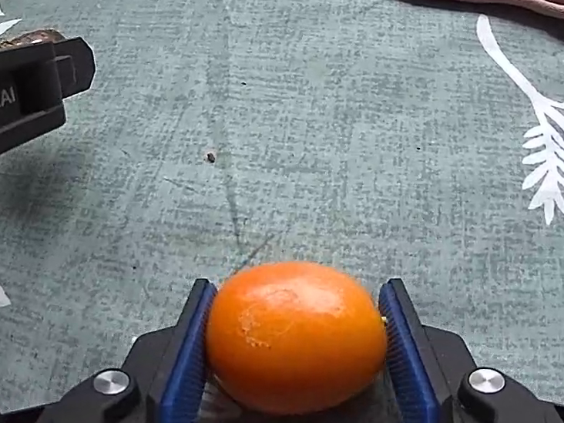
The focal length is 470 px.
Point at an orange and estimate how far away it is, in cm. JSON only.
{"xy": [296, 340], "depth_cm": 9.3}
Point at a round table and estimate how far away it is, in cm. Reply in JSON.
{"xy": [300, 102], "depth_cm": 17.6}
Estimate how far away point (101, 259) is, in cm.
14.0
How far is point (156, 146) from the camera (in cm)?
16.7
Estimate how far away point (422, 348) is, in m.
0.09
